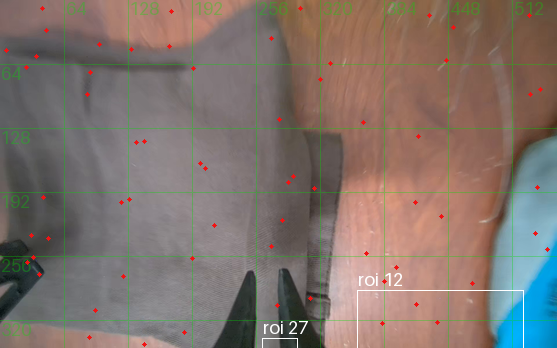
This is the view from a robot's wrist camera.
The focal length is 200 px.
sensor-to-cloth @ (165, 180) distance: 0.160 m
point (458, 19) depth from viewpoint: 0.135 m
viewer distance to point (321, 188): 0.157 m
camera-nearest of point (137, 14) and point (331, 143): point (331, 143)
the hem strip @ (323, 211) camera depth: 0.158 m
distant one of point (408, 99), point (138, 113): point (138, 113)
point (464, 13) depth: 0.134 m
